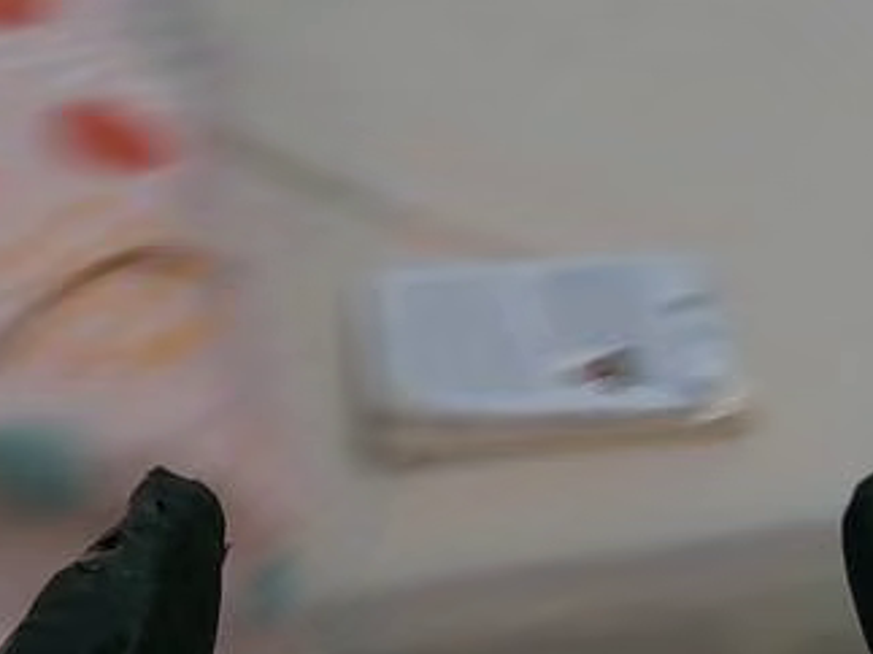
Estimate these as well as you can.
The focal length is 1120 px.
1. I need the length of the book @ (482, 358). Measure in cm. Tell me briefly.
It measures roughly 20.3 centimeters.
